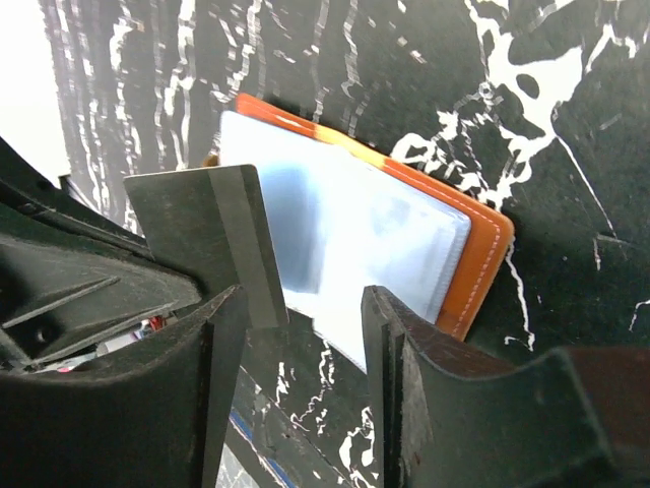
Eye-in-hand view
camera-to-upright grey card seen at (209, 240) distance (inches): 7
pixel (531, 137) or pixel (107, 84) in front: pixel (531, 137)
depth of pixel (615, 78) (inches): 4
